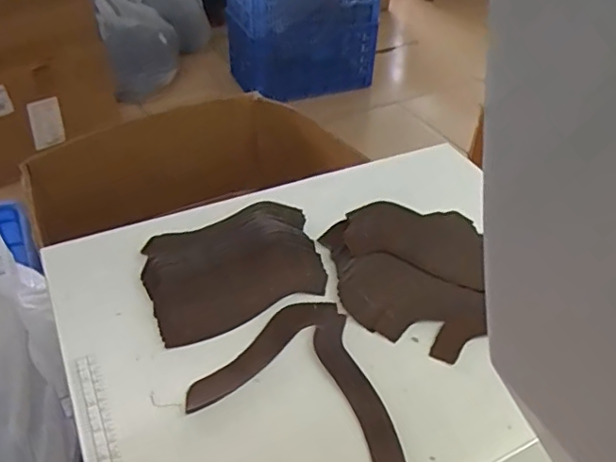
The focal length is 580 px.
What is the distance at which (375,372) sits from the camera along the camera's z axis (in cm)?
51.0

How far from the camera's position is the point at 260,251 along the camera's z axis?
576 millimetres

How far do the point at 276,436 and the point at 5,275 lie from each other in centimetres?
46.0

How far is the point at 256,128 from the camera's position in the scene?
1113 millimetres

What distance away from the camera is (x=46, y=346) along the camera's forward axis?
0.635 metres

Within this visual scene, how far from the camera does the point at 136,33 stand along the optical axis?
2.311 m

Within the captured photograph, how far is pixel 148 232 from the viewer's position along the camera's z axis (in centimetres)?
61.8

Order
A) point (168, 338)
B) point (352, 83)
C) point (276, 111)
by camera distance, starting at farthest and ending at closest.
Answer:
1. point (352, 83)
2. point (276, 111)
3. point (168, 338)

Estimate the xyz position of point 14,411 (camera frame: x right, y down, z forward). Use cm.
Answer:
(-30.9, 19.0, 61.0)

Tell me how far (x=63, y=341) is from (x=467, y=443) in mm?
354

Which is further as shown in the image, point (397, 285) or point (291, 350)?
point (397, 285)

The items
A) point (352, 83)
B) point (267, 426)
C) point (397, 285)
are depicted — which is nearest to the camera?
point (267, 426)

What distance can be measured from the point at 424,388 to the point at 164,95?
2.251 m

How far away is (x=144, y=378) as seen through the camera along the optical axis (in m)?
0.493

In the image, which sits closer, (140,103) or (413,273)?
(413,273)

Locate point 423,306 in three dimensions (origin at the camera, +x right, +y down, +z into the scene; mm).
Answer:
(111, 73, 556)

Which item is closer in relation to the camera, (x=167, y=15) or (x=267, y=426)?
(x=267, y=426)

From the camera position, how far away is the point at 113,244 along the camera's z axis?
24.02 inches

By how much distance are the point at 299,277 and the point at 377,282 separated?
0.078 m

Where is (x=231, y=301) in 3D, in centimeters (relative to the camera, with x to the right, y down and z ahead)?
(-7.2, 6.6, 54.3)

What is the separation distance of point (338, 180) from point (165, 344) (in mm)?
325

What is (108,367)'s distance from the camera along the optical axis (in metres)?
0.498

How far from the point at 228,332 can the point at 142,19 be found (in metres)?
2.061
